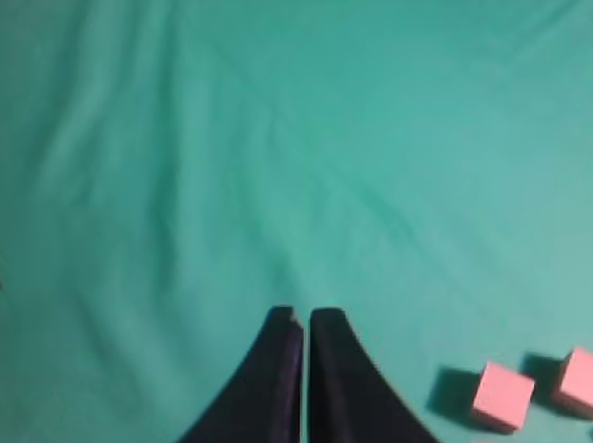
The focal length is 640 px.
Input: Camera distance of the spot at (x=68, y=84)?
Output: 573 mm
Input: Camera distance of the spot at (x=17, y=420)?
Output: 455 mm
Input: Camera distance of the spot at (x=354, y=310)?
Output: 467 mm
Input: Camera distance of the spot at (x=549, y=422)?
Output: 426 mm
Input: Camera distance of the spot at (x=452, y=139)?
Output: 525 mm
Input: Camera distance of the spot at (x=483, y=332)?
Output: 453 mm
